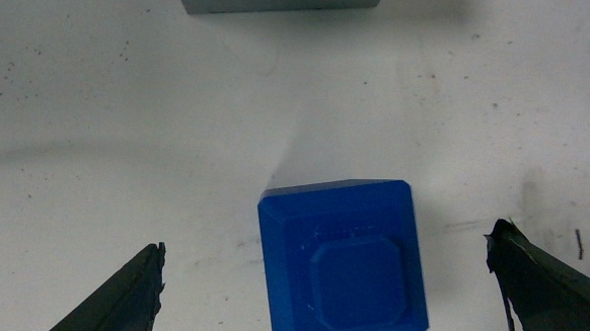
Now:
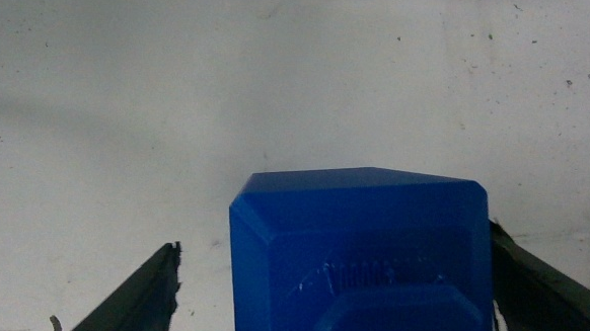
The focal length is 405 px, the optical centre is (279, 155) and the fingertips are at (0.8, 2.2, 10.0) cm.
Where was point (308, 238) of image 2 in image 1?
[306, 220]
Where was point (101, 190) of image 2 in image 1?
[153, 210]
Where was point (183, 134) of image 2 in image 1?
[212, 164]
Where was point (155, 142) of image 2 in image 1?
[191, 171]
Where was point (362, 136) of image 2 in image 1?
[344, 156]
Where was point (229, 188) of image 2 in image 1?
[248, 202]
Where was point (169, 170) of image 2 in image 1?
[203, 192]
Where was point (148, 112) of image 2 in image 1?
[184, 150]
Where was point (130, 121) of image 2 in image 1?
[171, 157]
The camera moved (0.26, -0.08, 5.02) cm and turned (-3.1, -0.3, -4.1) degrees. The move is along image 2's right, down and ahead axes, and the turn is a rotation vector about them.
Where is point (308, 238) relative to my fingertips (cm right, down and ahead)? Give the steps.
Same point in image 1: (306, 220)
Lens distortion: small
Corrected for the turn = (306, 220) rotated by (3.1, 0.3, 4.1) degrees = (304, 200)
Parallax in y = 200 - 238 = -38 px
Pixels from centre = 200 - 155 = 45 px
Depth = (focal length * move down - pixels from centre * move ahead) / parallax = (405 * (-0.08) - 45 * 5.02) / (-38) = (-32.4 - 225.9) / (-38) = -258.3 / (-38) = 6.8 cm
Right of the camera = (x - centre x) * depth / focal length = (308 - 279) * 6.8 / 405 = 0.5 cm
Down from the camera = (y - centre y) * depth / focal length = (238 - 155) * 6.8 / 405 = 1.4 cm
Offset = (right, down, depth) - fingertips = (0.5, 1.4, 6.8) - (0.8, 2.2, 10.0) = (-0.3, -0.8, -3.2) cm
Between the fingers? no
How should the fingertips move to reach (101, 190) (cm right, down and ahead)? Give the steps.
Same point in image 1: (153, 210)
Lens distortion: small
Corrected for the turn = (153, 210) rotated by (3.1, 0.3, 4.1) degrees = (153, 179)
Parallax in x = 153 - 101 = 52 px
Pixels from centre = 153 - 279 = -126 px
Depth = (focal length * move right - pixels from centre * move ahead) / parallax = (405 * 0.26 - (-126) * 5.02) / 52 = (105.3 - (-632.52)) / 52 = 737.82 / 52 = 14.2 cm
Right of the camera = (x - centre x) * depth / focal length = (101 - 279) * 14.2 / 405 = -6.2 cm
Down from the camera = (y - centre y) * depth / focal length = (190 - 155) * 14.2 / 405 = 1.2 cm
Offset = (right, down, depth) - fingertips = (-6.2, 1.2, 14.2) - (0.8, 2.2, 10.0) = (-7.0, -1.0, 4.2) cm
Between the fingers? no
